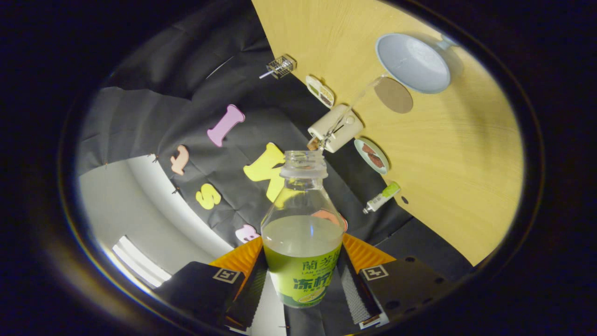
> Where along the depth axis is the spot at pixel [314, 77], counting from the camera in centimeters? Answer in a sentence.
The camera depth at the spot at pixel [314, 77] is 49.0 centimetres.
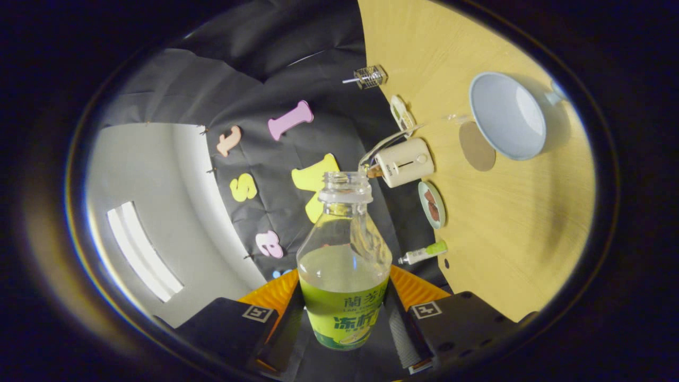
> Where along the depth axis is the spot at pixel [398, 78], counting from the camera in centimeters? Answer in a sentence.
The camera depth at the spot at pixel [398, 78] is 42.4 centimetres.
